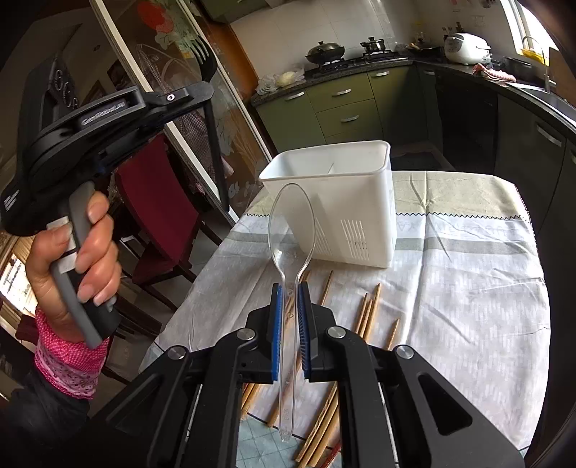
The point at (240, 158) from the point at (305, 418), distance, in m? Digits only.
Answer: 1.222
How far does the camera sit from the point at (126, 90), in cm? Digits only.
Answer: 8.6
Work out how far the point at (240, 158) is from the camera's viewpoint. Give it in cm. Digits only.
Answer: 118.2
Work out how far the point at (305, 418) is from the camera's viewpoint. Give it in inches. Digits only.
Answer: 6.9
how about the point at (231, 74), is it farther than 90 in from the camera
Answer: no
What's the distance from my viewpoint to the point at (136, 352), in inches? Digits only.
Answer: 45.1
